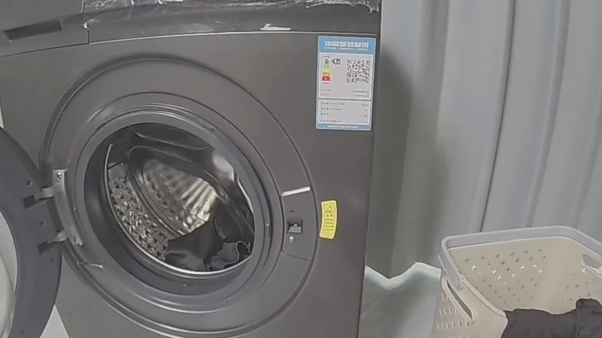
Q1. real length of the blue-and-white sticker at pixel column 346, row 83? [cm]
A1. 11.0 centimetres

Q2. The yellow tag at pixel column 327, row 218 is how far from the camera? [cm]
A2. 46.3 centimetres

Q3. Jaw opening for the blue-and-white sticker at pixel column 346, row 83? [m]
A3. 0.067 metres

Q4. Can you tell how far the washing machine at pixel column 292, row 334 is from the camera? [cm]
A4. 53.5 centimetres

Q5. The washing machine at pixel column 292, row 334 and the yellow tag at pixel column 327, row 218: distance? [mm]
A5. 220 millimetres

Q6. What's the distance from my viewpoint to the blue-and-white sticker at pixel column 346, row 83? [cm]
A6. 40.5 centimetres

